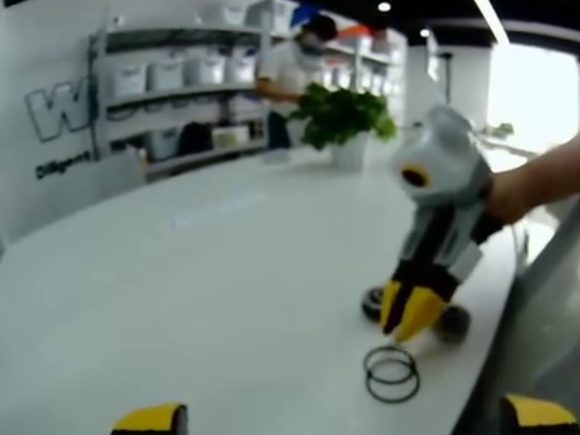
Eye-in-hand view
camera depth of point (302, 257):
0.426 meters.
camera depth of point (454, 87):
4.210 meters.
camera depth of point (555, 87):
2.955 meters.
